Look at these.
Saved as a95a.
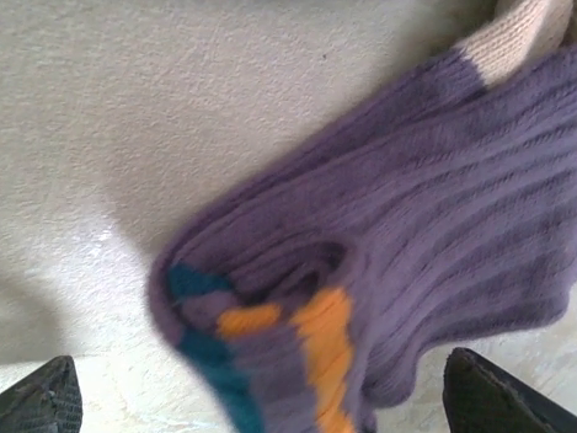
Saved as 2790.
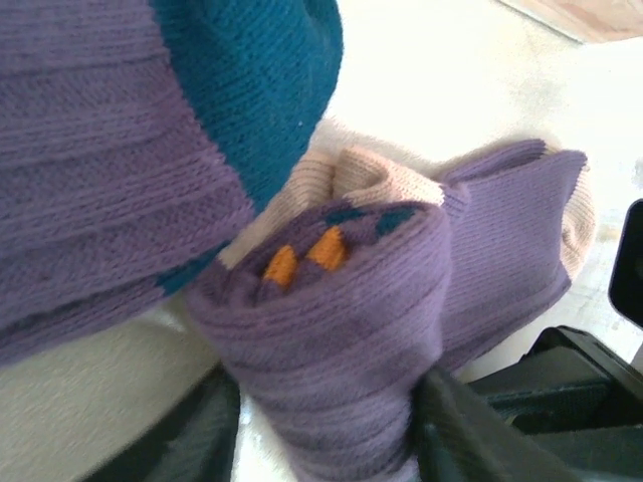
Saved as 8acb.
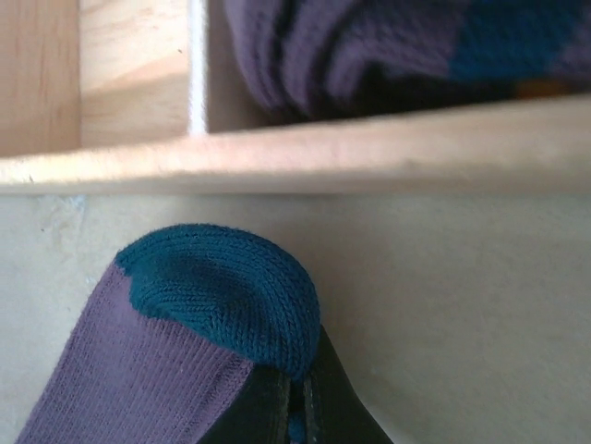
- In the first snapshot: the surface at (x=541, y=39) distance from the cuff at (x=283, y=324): 8.1 cm.
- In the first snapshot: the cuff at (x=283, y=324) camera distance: 7.9 cm.
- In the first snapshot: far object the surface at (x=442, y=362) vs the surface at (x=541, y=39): The surface at (x=442, y=362).
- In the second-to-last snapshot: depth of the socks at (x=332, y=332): 7.0 cm.
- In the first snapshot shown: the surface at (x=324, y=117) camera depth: 10.1 cm.
